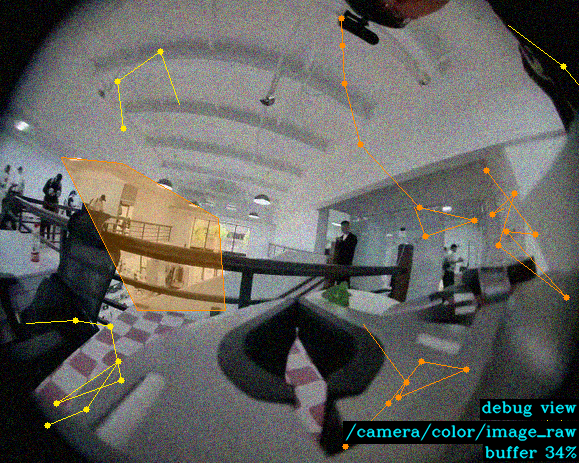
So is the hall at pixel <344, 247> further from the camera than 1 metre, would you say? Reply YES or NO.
YES

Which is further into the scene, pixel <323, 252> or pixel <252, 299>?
Pixel <323, 252>

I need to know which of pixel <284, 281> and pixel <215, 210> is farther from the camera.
Pixel <215, 210>

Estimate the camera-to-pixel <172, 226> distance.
4.71 metres

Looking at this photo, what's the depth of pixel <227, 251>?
5.20 metres

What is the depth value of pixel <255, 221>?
5.75 metres

